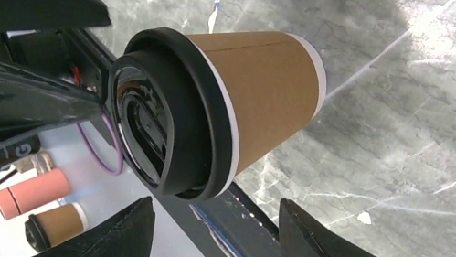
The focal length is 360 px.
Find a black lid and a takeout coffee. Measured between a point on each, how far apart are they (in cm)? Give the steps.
Black lid: at (172, 119), depth ~ 14.5 cm
Takeout coffee: at (205, 104), depth ~ 14.7 cm
Offset across the image ~ 1.5 cm
Depth offset = 14.7 - 14.5 = 0.2 cm
Distance = sqrt(offset across the image**2 + depth offset**2) = sqrt(1.5**2 + 0.2**2) = 1.5 cm
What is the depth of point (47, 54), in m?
0.449
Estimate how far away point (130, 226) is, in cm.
11.3
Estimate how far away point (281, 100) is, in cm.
18.0
